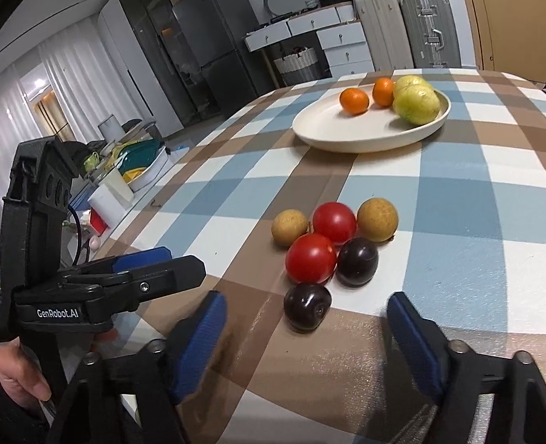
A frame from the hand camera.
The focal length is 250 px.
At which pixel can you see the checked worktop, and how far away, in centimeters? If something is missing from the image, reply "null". (500,193), 15.3 cm
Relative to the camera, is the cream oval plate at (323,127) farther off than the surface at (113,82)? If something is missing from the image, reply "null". No
